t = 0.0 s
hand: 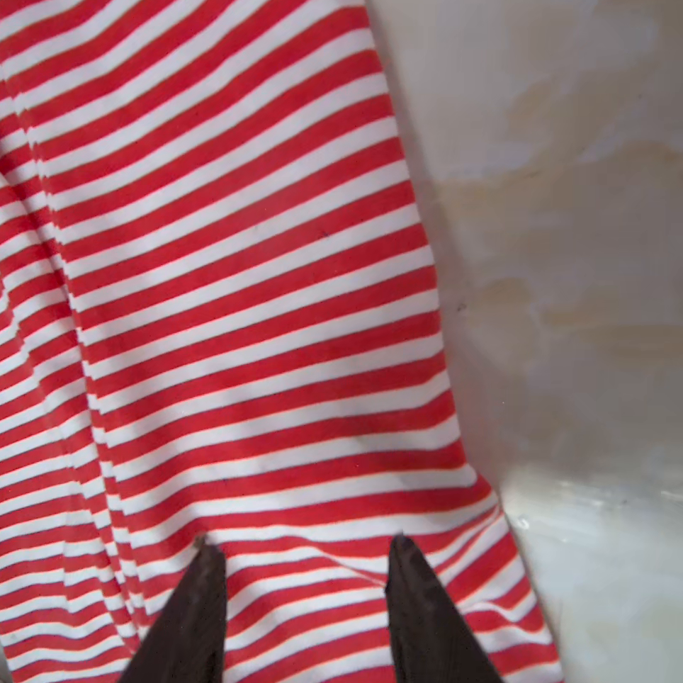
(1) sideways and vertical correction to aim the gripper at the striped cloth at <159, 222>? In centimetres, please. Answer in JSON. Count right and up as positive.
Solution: {"right_cm": -3.9, "up_cm": 4.5}
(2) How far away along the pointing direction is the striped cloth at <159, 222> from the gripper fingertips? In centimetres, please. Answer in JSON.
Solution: {"value_cm": 6.5}
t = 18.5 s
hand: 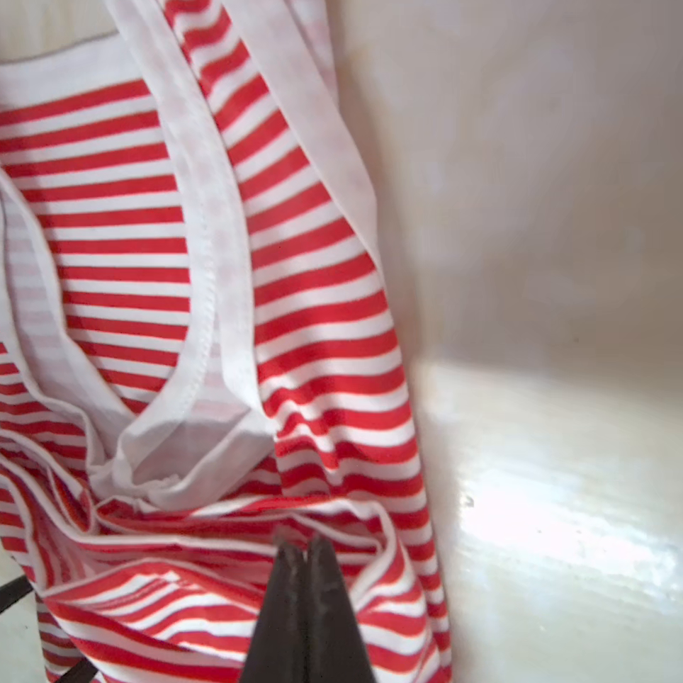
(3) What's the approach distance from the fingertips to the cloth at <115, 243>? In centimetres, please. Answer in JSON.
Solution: {"value_cm": 9.5}
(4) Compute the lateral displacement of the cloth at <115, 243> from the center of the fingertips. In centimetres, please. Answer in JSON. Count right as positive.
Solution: {"right_cm": -6.4}
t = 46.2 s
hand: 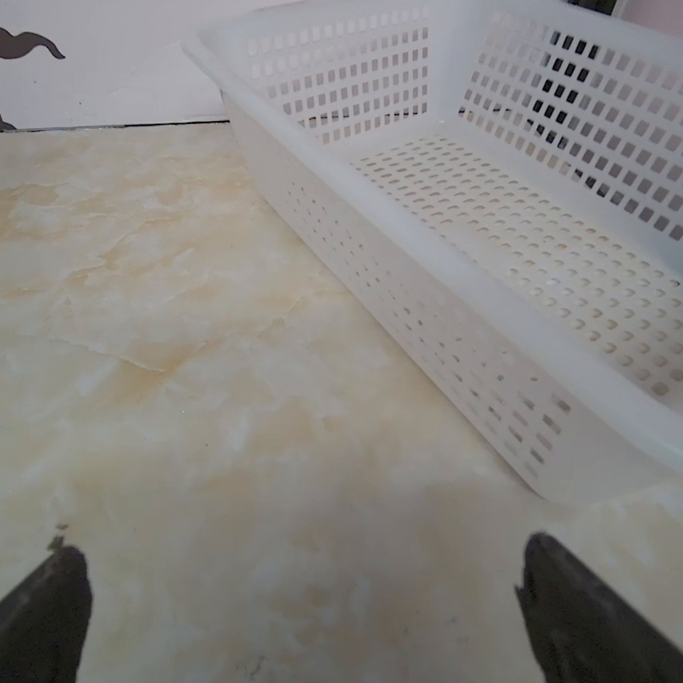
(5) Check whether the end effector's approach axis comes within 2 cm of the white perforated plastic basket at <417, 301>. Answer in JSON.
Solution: {"value": false}
